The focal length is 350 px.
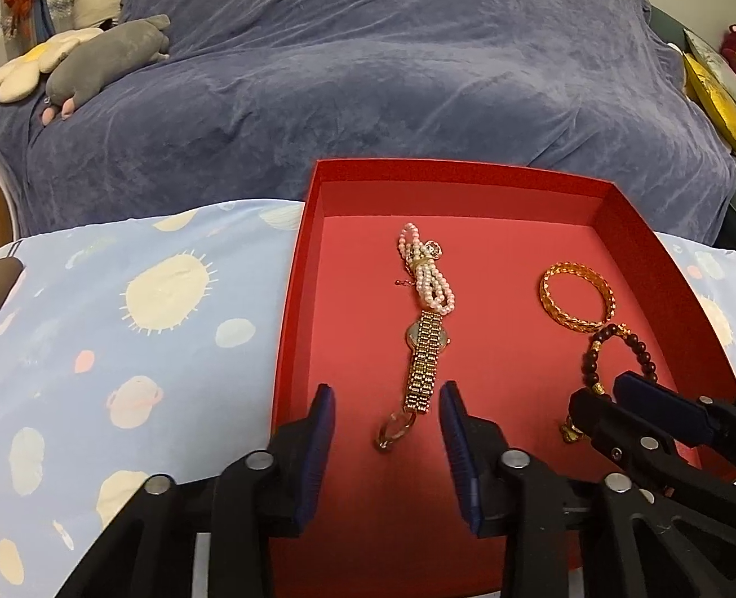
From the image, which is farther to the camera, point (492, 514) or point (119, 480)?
point (119, 480)

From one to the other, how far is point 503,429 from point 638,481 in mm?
88

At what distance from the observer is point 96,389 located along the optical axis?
0.159 metres

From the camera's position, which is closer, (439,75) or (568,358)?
(568,358)

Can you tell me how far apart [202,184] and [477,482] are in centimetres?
75.6

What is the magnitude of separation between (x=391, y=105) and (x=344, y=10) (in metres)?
0.462

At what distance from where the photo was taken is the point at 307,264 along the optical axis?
7.48 inches

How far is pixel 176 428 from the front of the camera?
0.151 m

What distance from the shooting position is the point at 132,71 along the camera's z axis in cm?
66.8

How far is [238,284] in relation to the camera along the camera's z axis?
0.212m

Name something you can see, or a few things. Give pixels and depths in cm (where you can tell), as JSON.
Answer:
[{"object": "pearl bracelet", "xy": [429, 273]}, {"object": "small ring", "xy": [395, 429]}, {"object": "gold watch", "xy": [425, 358], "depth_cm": 17.3}]

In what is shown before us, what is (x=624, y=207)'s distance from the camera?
0.214 meters

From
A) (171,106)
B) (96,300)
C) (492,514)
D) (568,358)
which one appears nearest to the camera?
(492,514)

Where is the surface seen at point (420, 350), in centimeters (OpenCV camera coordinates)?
(2.7, 2.6, 17.5)

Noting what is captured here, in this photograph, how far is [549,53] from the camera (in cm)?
72.3

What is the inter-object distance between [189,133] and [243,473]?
715 mm

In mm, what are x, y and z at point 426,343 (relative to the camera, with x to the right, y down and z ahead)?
(31, 23, 180)

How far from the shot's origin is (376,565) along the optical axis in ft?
0.377
